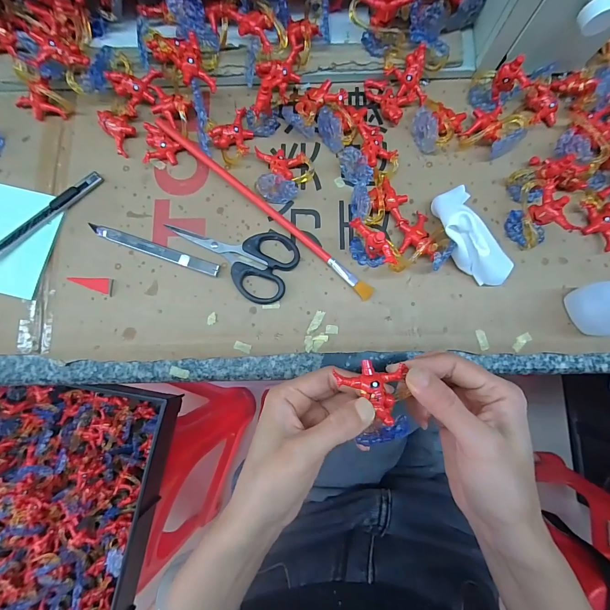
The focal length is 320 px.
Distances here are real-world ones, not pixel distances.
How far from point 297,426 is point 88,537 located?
1.515 ft

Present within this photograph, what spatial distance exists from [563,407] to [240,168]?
3.841 ft

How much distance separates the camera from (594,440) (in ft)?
2.89

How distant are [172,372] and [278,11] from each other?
0.35m

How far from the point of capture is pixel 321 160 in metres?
0.32

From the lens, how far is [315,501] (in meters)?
0.34

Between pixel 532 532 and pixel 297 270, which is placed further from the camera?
pixel 297 270

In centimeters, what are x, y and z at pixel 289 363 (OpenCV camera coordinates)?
(-1.4, 5.4, 29.4)

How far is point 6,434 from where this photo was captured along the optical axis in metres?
0.50

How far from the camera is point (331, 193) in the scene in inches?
12.23

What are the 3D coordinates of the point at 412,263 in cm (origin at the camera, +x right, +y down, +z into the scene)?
(10.1, -3.9, 30.1)

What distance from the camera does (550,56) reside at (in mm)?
311

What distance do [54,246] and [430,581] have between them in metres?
0.47

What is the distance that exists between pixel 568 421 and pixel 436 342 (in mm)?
998

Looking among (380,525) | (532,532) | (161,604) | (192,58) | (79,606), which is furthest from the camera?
(79,606)

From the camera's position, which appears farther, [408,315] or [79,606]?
[79,606]

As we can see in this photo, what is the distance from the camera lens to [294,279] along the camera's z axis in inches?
11.75

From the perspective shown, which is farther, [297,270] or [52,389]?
[52,389]

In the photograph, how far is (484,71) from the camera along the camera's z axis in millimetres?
312

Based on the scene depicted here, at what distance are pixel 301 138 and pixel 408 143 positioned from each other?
4.18 inches

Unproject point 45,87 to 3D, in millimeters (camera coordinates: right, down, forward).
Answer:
(-248, -208, 307)

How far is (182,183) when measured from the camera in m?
0.31

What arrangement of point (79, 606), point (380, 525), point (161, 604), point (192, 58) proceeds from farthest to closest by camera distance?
point (79, 606), point (380, 525), point (192, 58), point (161, 604)
